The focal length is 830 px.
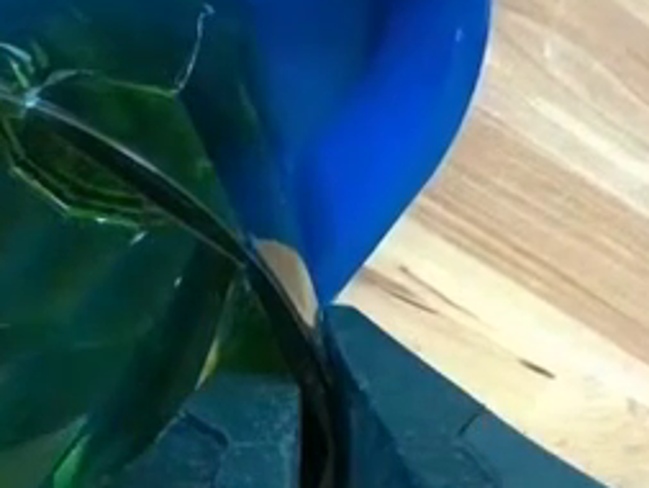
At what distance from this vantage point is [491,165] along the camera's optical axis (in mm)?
211

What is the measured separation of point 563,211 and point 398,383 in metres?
0.146

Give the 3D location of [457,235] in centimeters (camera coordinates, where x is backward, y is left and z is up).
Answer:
(-21.8, -3.3, 0.3)

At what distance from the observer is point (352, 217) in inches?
7.49

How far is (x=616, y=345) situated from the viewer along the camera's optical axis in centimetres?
23.6

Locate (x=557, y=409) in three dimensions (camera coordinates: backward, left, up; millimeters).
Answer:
(-244, -64, -46)

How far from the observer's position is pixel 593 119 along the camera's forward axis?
20.8 centimetres

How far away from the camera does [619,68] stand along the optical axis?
20.3 centimetres

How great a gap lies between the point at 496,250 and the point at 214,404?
15.4 centimetres

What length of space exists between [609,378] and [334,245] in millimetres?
96

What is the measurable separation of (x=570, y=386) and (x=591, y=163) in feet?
0.215

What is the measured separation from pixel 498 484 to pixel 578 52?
156mm

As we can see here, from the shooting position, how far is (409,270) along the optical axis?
0.726ft

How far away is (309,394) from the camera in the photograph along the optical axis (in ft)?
0.294

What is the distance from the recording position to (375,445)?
0.075 m

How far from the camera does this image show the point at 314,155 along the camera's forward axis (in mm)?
198

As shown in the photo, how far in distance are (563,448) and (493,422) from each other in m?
0.186

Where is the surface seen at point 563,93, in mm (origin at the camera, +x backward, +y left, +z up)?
(-204, -56, 36)
